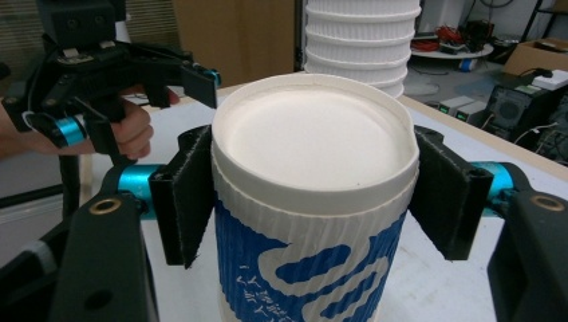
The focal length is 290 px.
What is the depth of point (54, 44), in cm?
21.1
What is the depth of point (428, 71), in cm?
252.3
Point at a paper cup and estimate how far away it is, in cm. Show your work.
Location: (314, 149)
Edge pixels: (219, 197), (409, 197)
Span in pixels = 409 - 219 = 190 px
Actual span ≈ 5.1 cm
Depth = focal length × actual span / span in pixels = 290 × 5.1 / 190 = 7.8 cm
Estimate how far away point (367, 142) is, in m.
0.085
